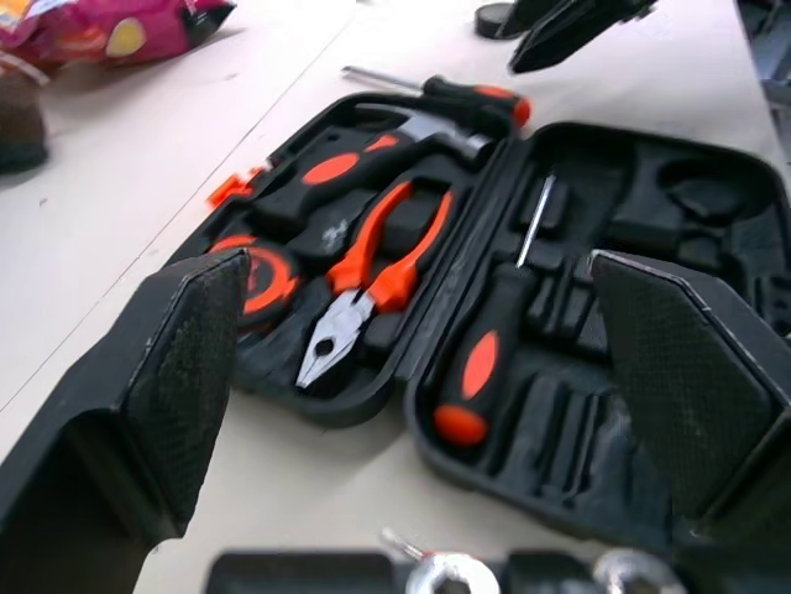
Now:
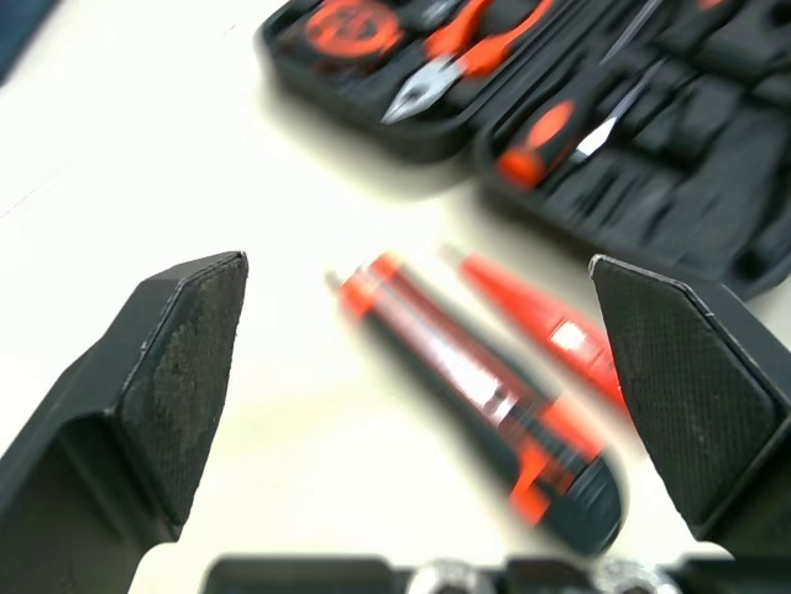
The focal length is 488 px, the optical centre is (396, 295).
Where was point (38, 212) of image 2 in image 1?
out of view
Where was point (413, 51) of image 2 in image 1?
[316, 287]
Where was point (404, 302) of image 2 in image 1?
out of view
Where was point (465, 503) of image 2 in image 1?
out of view
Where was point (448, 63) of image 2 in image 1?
[356, 299]
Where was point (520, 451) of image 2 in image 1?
out of view
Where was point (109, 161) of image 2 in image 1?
out of view
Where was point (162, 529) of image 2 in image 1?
on the gripper
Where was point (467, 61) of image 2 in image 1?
[377, 293]
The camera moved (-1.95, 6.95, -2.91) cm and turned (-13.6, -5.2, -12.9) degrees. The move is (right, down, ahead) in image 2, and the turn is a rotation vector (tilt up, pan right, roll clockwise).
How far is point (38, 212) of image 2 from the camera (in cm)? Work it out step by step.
In image 1: out of view, so can't triangulate
Depth by eye ≈ 28.7 cm
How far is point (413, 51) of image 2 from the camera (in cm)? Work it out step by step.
In image 1: (316, 287)
Lens distortion: small
Corrected for the turn = (316, 287) rotated by (13.6, 5.2, 12.9) degrees = (376, 157)
Disparity in y = 157 − 51 = 106 px
Pixels from centre = 157 − 295 = -138 px
Depth = (focal length × move down − pixels from centre × move ahead) ÷ disparity = (488 × 6.95 − (-138) × (-2.91)) ÷ 106 = (3391.6 − 401.58) ÷ 106 = 2990.02 ÷ 106 = 28.2 cm
